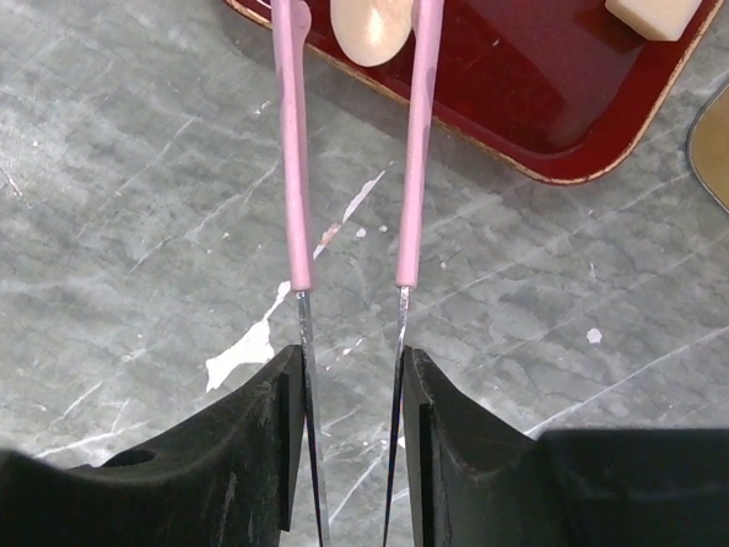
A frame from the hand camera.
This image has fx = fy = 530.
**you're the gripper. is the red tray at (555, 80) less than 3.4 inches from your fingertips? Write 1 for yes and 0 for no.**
0

